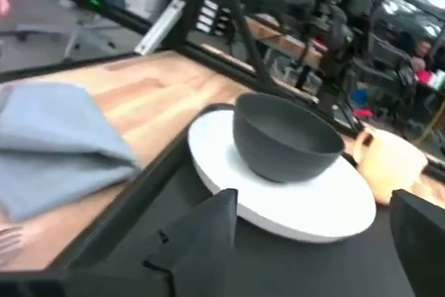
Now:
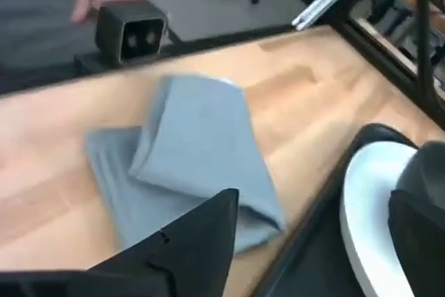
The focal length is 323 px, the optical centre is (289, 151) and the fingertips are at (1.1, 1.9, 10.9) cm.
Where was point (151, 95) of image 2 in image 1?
out of view
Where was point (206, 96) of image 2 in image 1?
[50, 93]
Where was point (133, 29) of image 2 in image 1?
out of view
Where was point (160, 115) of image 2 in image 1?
[4, 105]
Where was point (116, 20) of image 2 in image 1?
out of view
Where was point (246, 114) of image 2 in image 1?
[95, 107]
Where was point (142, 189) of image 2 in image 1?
[2, 156]
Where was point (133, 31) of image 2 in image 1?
out of view
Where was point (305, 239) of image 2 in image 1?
[162, 175]
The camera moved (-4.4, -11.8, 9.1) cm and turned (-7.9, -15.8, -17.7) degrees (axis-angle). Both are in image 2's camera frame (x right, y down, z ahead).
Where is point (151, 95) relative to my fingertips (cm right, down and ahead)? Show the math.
Same point in image 1: out of view, so can't triangulate
Estimated depth ≈ 27.9 cm
Right of the camera = (x - centre x) × depth / focal length = (151 - 289) × 27.9 / 323 = -11.9 cm
Down from the camera = (y - centre y) × depth / focal length = (95 - 151) × 27.9 / 323 = -4.8 cm
Offset = (right, down, depth) - fingertips = (-11.9, -4.8, 27.9) - (1.1, 1.9, 10.9) = (-13.0, -6.7, 17.0) cm
Between the fingers? no
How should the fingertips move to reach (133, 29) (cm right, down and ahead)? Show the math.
Same point in image 1: out of view, so can't triangulate
Estimated depth ≈ 26.6 cm
Right of the camera ≈ -12.9 cm
Down from the camera ≈ -10.2 cm
Offset = (right, down, depth) - fingertips = (-12.9, -10.2, 26.6) - (1.1, 1.9, 10.9) = (-14.0, -12.1, 15.7) cm
Between the fingers? no
